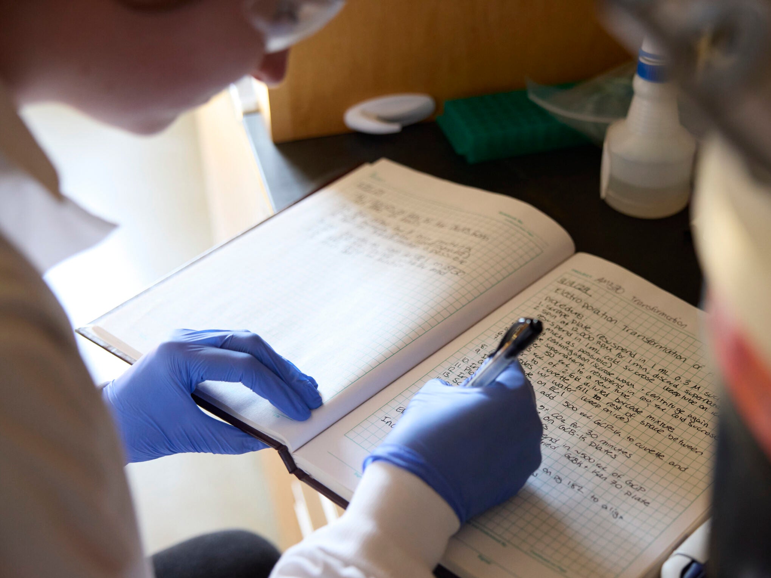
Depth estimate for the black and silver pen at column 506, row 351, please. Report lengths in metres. 0.653
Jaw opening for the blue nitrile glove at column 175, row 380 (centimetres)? 8.6
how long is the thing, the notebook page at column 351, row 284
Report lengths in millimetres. 358
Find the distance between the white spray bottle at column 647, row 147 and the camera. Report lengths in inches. 33.1
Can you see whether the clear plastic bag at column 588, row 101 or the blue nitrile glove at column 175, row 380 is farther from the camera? clear plastic bag
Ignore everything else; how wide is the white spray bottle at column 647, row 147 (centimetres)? 7.4
